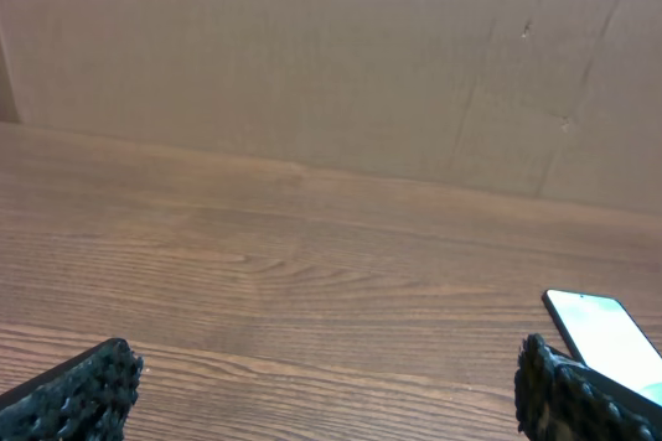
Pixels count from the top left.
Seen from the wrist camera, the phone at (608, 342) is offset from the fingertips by 236 mm right.
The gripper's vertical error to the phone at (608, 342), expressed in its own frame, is 173 mm down.
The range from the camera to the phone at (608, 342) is 341 mm.
